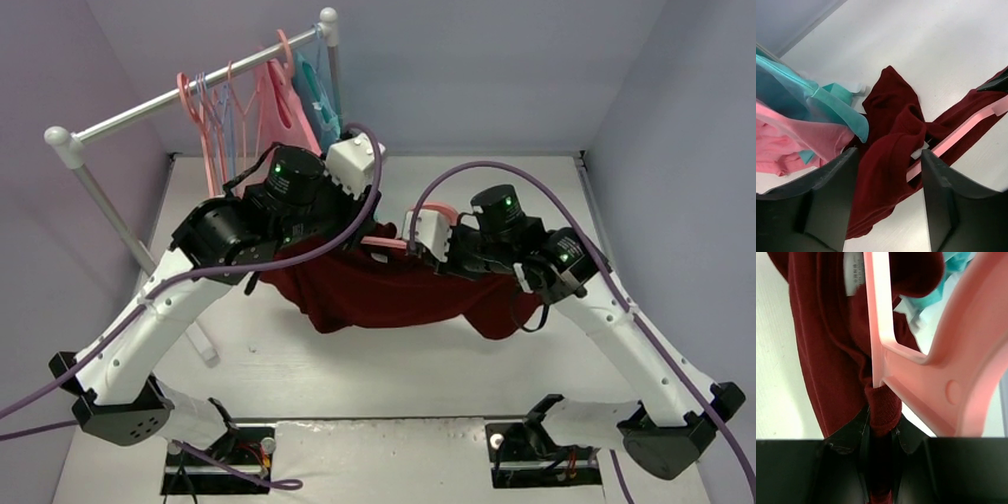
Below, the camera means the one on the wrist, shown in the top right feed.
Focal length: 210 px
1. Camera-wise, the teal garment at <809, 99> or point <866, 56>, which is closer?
It looks like the teal garment at <809, 99> is nearer.
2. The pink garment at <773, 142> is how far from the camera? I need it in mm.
Roughly 520 mm.
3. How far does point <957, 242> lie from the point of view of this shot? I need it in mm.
Its depth is about 63 mm.
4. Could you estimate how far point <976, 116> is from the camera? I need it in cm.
Somewhere near 17.8 cm.
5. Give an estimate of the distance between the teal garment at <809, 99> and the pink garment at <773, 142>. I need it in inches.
Looks like 11.1 in.
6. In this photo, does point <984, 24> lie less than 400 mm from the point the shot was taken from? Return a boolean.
false
